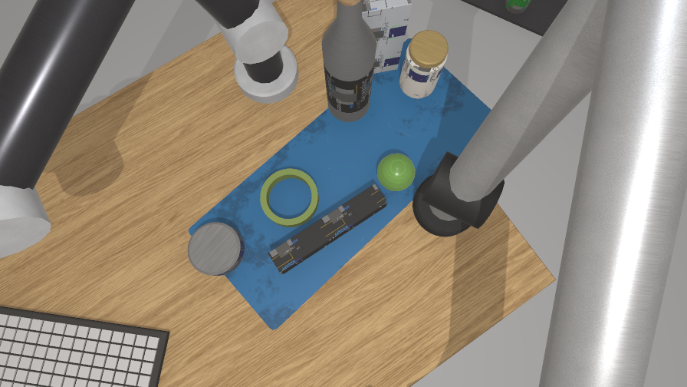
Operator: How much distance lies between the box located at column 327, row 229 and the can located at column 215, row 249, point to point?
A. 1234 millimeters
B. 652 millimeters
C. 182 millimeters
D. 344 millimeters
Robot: C.
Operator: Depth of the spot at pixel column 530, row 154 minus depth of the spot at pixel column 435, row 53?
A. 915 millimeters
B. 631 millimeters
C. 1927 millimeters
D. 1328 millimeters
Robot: A.
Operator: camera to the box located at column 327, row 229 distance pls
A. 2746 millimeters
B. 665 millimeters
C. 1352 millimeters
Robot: B.
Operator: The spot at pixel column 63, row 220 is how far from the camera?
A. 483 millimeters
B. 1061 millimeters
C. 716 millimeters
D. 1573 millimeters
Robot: C.
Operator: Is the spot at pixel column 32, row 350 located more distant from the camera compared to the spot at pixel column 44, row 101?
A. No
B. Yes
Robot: B.
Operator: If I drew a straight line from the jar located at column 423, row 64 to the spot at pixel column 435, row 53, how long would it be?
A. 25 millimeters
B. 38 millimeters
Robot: A.
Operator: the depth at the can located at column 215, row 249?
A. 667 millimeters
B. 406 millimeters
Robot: A.
